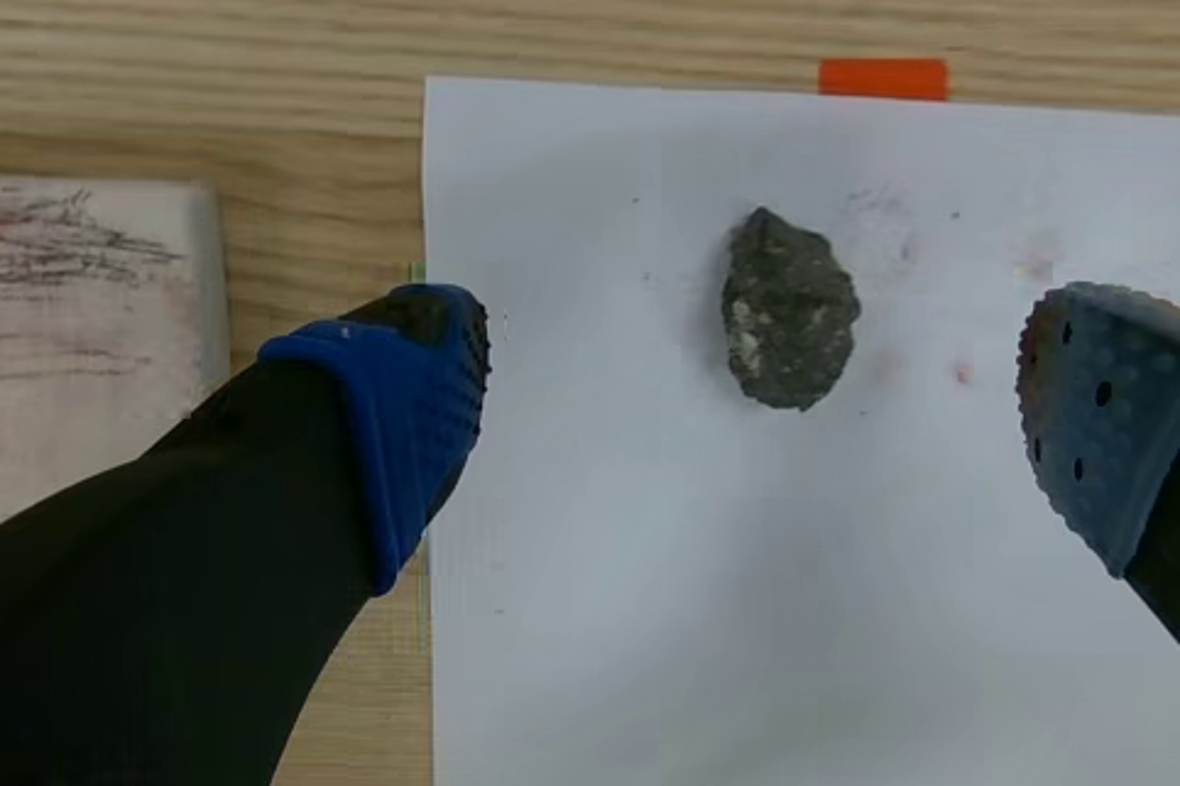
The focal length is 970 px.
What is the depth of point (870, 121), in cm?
15.4
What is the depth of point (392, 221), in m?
0.16
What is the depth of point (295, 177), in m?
0.16
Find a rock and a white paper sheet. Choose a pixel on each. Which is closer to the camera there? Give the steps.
Rock: at (789, 302), depth ≈ 14.4 cm
White paper sheet: at (755, 645), depth ≈ 18.0 cm
Comparison: 14.4 < 18.0
Closer to the camera: rock
